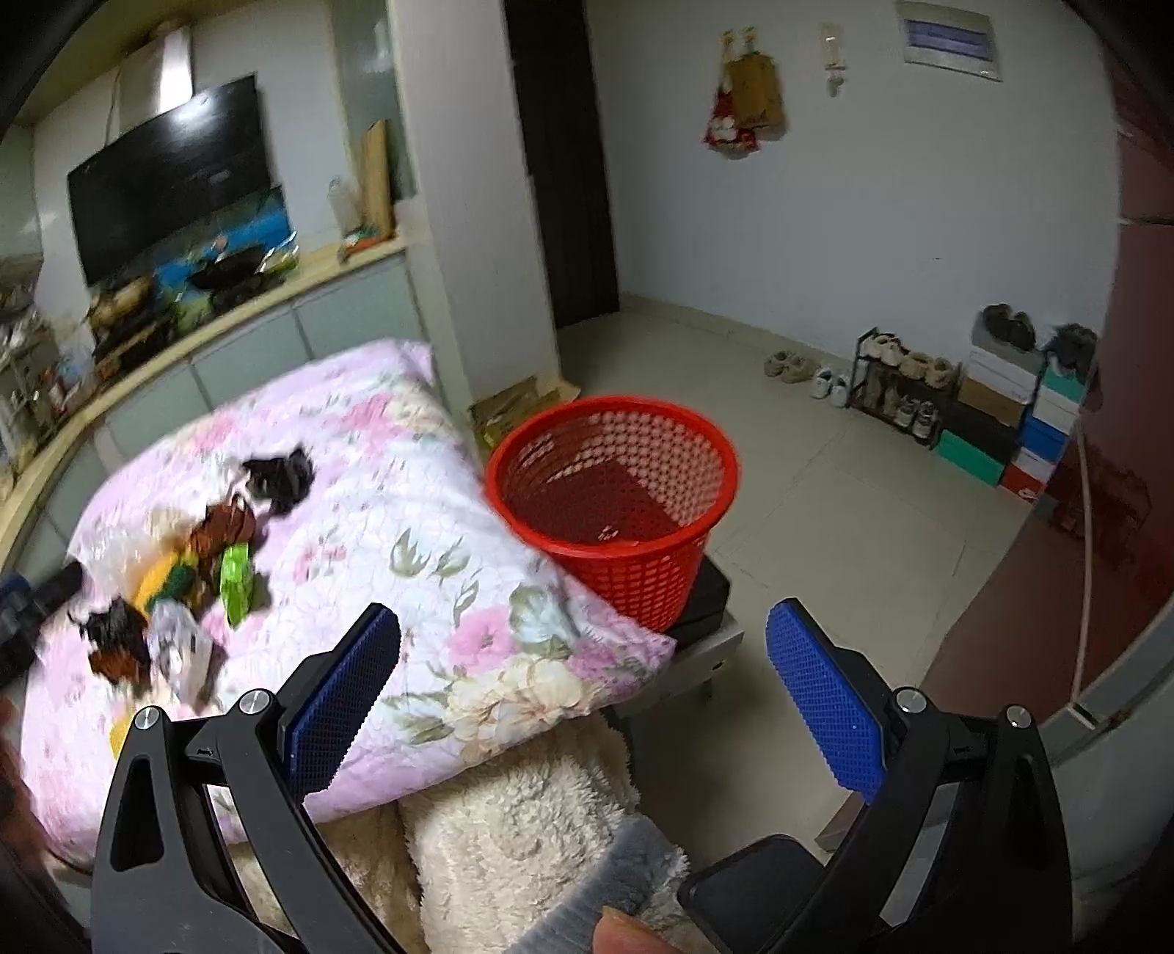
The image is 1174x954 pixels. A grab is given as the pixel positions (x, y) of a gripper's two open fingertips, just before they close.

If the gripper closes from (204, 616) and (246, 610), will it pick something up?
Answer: No

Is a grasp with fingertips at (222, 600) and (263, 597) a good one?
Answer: Yes

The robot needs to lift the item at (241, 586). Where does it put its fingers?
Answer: [[211, 600], [279, 578]]

